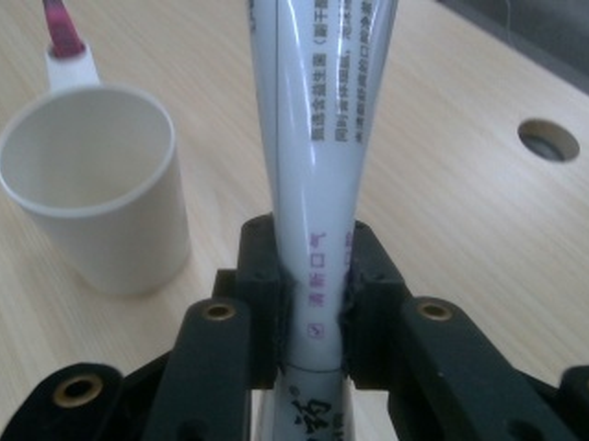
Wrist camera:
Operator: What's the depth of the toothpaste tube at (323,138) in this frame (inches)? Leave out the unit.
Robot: 2.7
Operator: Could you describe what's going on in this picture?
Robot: A dark gripper is holding a white tube with Chinese writing on it above a light wood-grain surface. To the left stands a plain white cup, with something pink and white just behind it. A round hole is visible in the surface on the right.
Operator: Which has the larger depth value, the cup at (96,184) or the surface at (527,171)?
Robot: surface at (527,171)
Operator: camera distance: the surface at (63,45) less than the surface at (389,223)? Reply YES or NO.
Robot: YES
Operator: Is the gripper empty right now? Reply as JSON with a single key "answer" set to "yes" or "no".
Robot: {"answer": "no"}
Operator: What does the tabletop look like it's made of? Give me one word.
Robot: Wood
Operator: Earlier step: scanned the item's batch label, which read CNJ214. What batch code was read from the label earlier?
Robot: It was CNJ214
